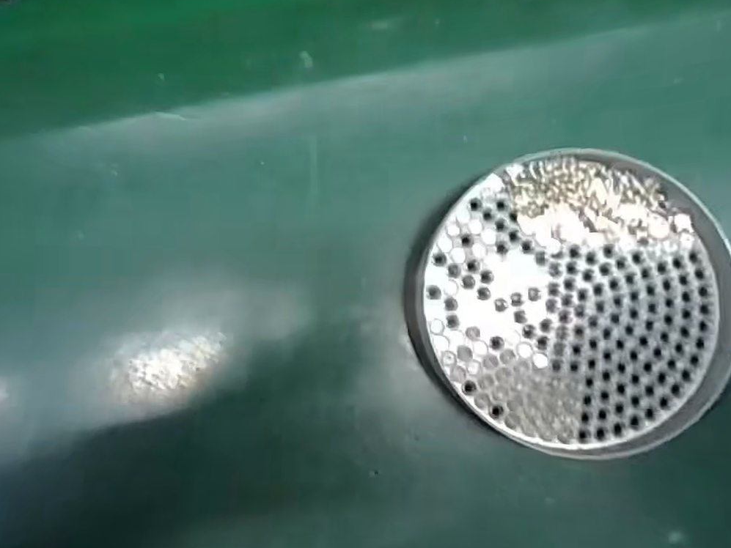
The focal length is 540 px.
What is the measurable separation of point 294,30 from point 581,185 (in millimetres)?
137

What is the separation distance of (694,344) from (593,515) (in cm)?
11.6

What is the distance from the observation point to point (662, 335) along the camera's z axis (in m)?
0.228

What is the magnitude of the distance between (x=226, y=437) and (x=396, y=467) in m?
0.098

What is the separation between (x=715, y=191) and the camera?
265mm

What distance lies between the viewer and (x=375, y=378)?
1.036 feet

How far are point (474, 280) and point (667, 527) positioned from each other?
0.533 ft

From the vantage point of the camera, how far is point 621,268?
0.750ft

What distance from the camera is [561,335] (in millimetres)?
225

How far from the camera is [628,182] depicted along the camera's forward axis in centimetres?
22.8

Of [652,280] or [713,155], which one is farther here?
[713,155]

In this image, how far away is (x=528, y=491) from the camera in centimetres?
30.5

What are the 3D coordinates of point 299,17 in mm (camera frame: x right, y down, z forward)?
(-30, -115, 238)

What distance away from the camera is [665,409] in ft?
0.739

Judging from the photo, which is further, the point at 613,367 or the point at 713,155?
the point at 713,155

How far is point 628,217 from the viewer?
22.9 centimetres

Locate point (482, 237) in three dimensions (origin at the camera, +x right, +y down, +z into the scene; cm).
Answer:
(4.5, -1.5, 22.5)

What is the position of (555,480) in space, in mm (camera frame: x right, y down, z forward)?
(97, 108, 303)

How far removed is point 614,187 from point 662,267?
0.118 feet

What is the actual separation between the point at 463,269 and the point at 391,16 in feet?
0.378

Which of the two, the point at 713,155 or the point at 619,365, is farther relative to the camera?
the point at 713,155
